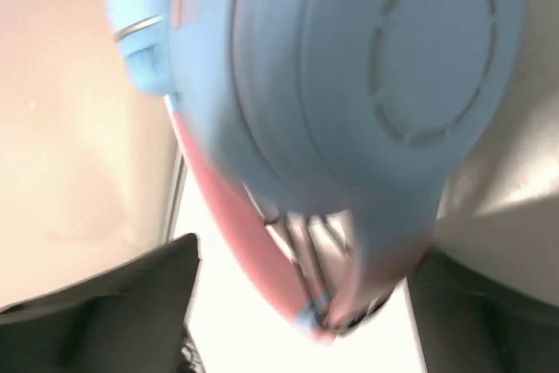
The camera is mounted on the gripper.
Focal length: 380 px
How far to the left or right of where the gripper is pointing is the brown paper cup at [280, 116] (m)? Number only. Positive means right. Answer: no brown paper cup in view
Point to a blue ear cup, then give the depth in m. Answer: [335, 103], 0.066 m
